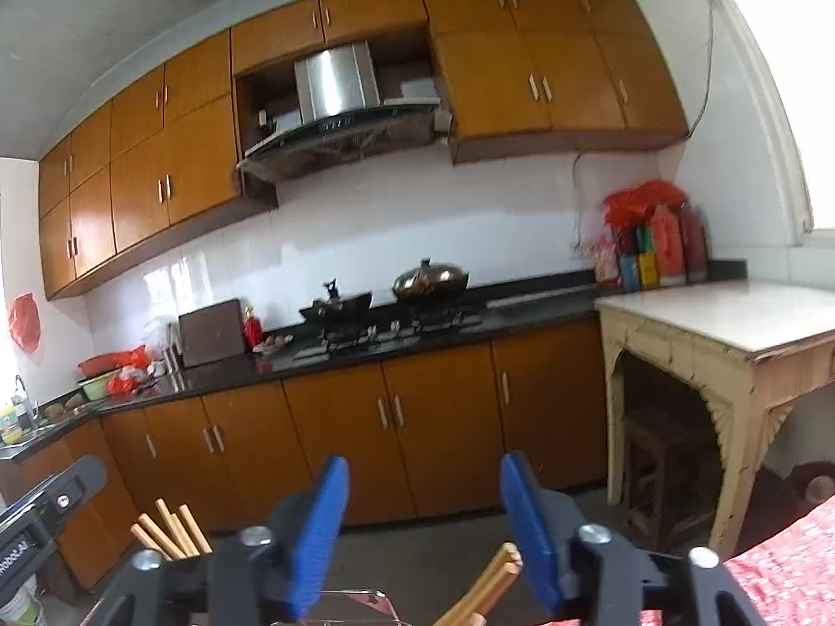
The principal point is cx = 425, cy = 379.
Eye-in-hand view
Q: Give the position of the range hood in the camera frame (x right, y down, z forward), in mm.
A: (-286, -911, 1218)
